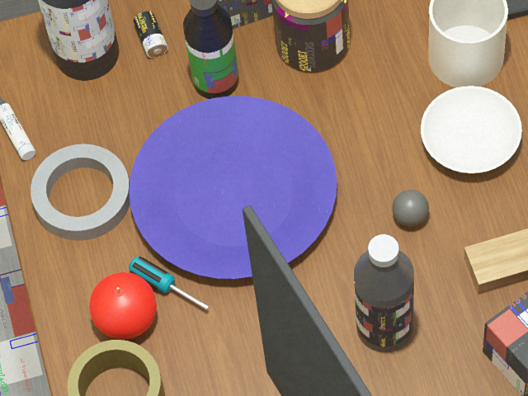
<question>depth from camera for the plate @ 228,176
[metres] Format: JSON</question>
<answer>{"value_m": 2.23}</answer>
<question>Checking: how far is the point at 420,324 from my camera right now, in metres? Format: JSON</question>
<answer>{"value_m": 2.14}</answer>
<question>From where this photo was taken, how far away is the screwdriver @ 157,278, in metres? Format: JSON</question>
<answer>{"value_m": 2.16}</answer>
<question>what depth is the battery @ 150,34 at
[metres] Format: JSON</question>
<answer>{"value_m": 2.30}</answer>
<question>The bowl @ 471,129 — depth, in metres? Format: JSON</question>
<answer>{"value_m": 2.24}</answer>
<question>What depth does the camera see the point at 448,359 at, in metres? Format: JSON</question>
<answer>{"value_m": 2.11}</answer>
